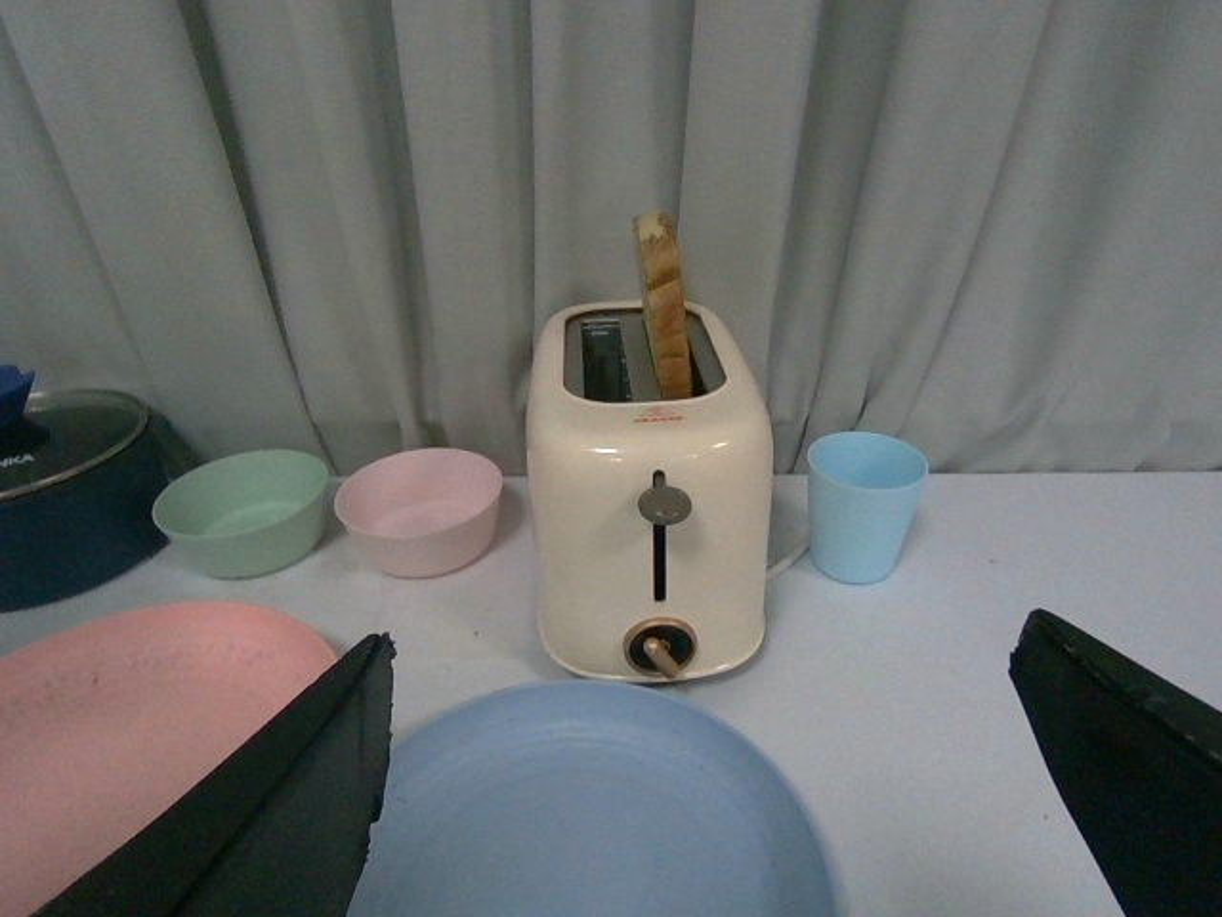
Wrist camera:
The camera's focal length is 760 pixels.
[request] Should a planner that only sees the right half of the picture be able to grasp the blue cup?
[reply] yes
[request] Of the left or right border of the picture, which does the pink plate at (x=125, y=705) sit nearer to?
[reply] left
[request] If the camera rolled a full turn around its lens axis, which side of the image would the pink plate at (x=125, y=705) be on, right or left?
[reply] left
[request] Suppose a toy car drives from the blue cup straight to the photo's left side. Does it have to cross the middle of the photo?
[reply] yes
